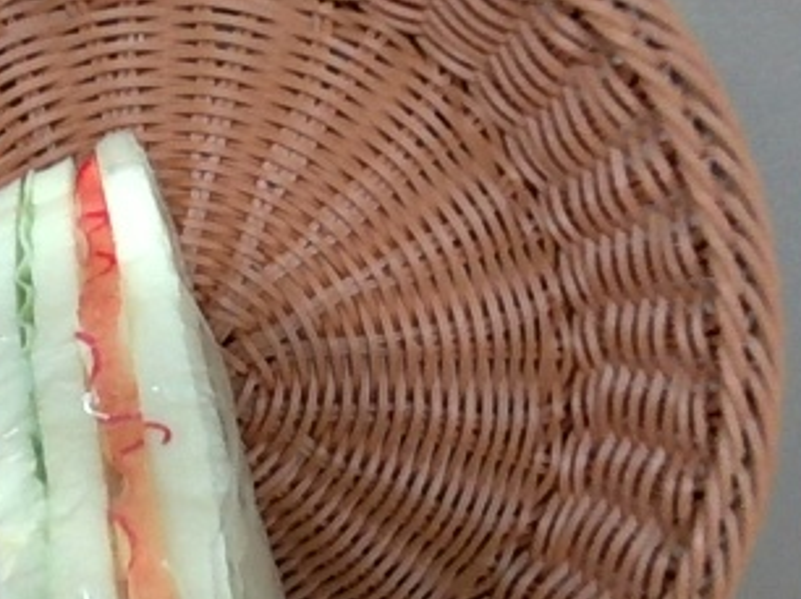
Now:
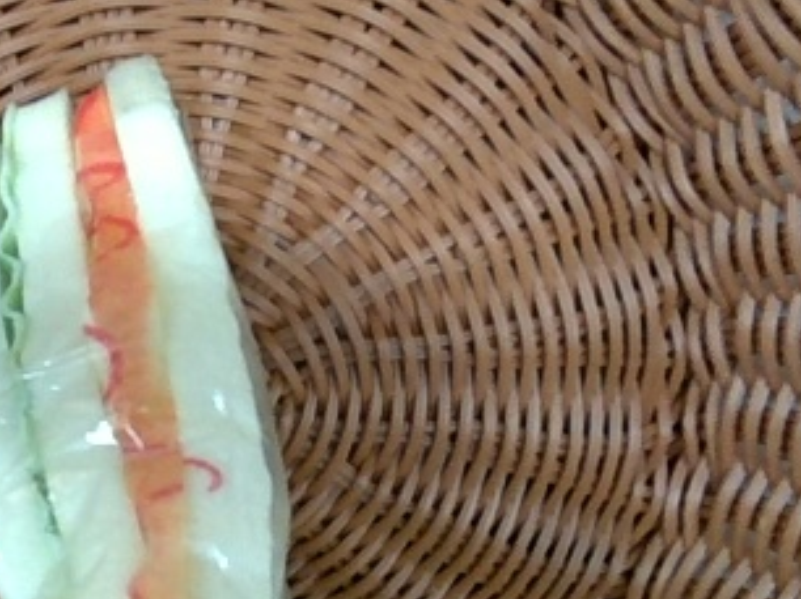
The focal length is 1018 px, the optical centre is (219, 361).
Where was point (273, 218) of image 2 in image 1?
[247, 246]
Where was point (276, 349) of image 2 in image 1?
[251, 347]
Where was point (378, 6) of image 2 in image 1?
[325, 85]
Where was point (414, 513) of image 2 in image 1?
[362, 477]
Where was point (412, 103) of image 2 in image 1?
[352, 158]
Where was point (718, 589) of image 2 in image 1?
[597, 531]
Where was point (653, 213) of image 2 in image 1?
[542, 239]
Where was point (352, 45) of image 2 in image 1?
[306, 115]
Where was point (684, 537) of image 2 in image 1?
[574, 493]
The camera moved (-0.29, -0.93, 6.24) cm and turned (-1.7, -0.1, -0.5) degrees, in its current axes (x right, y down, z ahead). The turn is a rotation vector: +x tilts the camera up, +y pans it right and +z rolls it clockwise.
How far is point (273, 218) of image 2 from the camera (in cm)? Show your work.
Same point in image 1: (247, 246)
Lens distortion: small
Corrected for the turn = (247, 246) rotated by (1.7, 0.1, 0.5) degrees = (250, 216)
Parallax in x = 250 − 273 = -23 px
Pixels from centre = 250 − 219 = 31 px
Depth = (focal length × move right − pixels from centre × move ahead) ÷ parallax = (1018 × (-0.29) − 31 × 6.24) ÷ (-23) = (-295.22 − 193.44) ÷ (-23) = -488.66 ÷ (-23) = 21.2 cm
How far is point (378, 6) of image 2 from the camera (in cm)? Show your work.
Same point in image 1: (325, 85)
Lens distortion: small
Corrected for the turn = (325, 85) rotated by (1.7, 0.1, 0.5) degrees = (330, 53)
Parallax in x = 330 − 378 = -48 px
Pixels from centre = 330 − 219 = 111 px
Depth = (focal length × move right − pixels from centre × move ahead) ÷ parallax = (1018 × (-0.29) − 111 × 6.24) ÷ (-48) = (-295.22 − 692.64) ÷ (-48) = -987.86 ÷ (-48) = 20.6 cm
